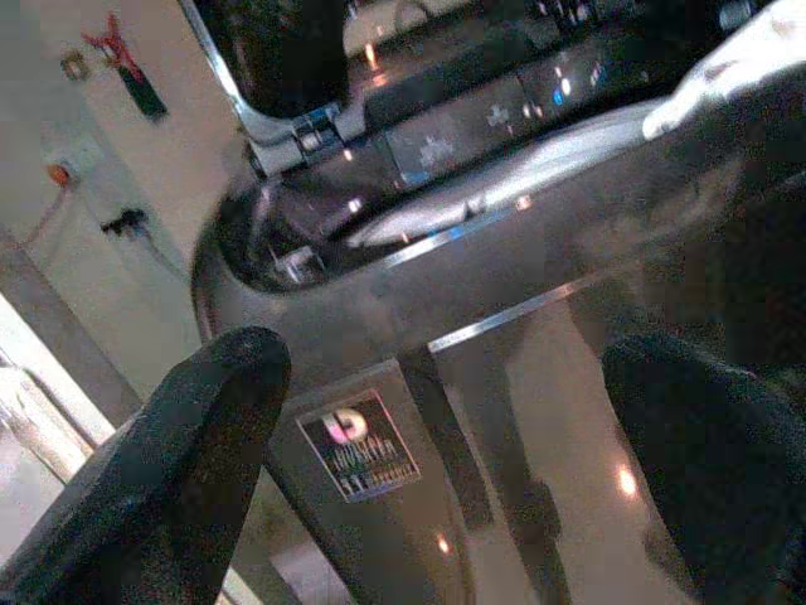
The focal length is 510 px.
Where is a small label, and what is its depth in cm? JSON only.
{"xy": [358, 448], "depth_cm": 28.2}
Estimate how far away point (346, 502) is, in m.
0.297
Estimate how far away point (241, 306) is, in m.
0.265
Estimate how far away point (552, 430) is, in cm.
29.0
